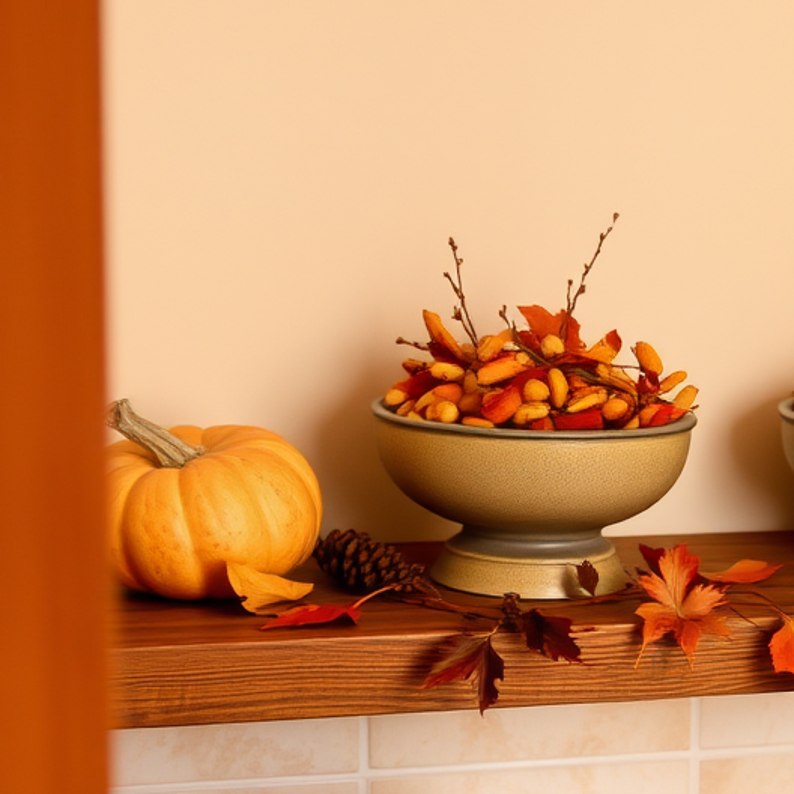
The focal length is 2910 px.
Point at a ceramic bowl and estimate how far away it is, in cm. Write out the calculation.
Location: (531, 497)
Edges: (399, 487), (663, 497)
Span in the image = √((663 - 399)² + (497 - 487)²) = 264 px
Physical span ≈ 14.2 cm
Depth = focal length · physical span / span in the image = 2910 · 14.2 / 264 = 156.5 cm
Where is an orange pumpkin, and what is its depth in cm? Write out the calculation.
Location: (205, 506)
Edges: (109, 500), (318, 513)
Span in the image = √((318 - 109)² + (513 - 500)²) = 209 px
Physical span ≈ 11.0 cm
Depth = focal length · physical span / span in the image = 2910 · 11.0 / 209 = 153.2 cm
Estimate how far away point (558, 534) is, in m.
1.58
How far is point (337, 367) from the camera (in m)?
1.68
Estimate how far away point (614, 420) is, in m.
1.56
